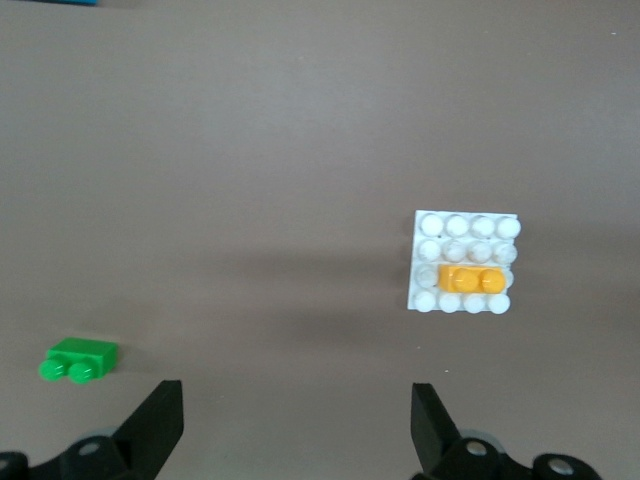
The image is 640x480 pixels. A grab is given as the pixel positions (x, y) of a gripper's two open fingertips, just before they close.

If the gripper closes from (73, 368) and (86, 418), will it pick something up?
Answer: No

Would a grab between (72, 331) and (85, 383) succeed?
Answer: Yes

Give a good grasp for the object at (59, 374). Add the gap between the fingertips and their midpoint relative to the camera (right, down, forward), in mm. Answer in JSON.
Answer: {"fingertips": [[51, 340], [110, 377]], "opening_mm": 81, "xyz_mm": [-293, 139, 464]}

